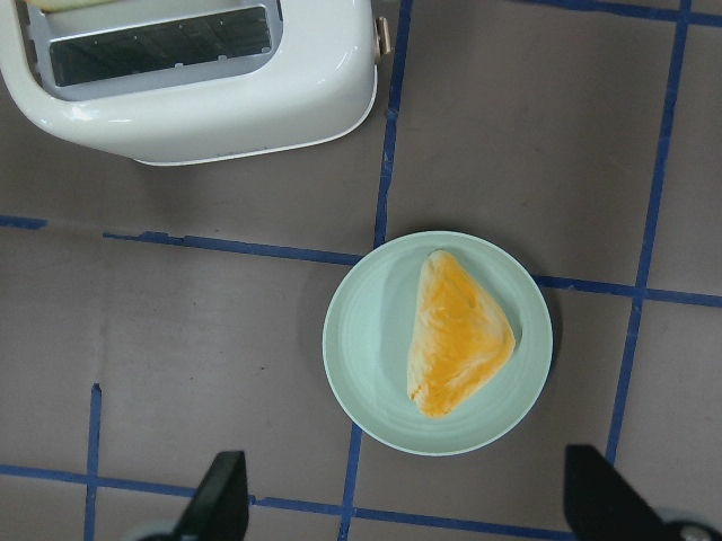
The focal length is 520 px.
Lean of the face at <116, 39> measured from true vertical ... 11 deg
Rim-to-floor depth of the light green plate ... 1.4 cm
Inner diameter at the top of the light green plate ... 19.0 cm
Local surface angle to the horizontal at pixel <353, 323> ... 14 deg
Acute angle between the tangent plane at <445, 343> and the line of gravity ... 83 deg
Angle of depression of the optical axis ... 83 deg
